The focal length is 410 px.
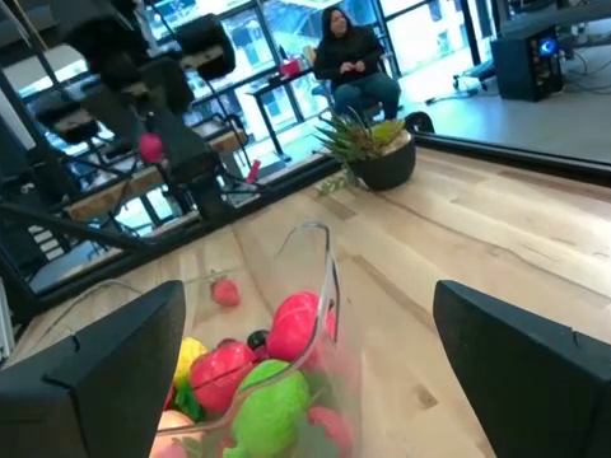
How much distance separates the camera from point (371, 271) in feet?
1.44

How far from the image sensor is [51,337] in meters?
0.58

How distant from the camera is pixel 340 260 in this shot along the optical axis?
1.581 ft

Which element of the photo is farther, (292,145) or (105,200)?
(292,145)

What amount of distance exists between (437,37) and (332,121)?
4009mm

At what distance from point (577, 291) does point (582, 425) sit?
0.955 ft

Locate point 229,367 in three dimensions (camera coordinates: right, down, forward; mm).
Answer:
(-56, 101, 301)

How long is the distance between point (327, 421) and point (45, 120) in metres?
0.34

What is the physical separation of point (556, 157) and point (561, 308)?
23.7 cm

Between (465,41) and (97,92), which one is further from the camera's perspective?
(465,41)

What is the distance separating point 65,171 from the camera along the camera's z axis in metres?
1.88

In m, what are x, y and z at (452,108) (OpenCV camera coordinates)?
(1.357, -1.115, 3.917)

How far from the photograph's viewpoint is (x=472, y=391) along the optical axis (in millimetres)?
97

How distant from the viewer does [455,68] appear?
4.10 metres

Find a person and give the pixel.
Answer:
[346,51]

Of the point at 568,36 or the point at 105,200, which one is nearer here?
the point at 105,200

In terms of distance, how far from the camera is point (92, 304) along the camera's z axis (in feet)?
2.11

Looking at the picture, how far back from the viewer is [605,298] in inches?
11.86
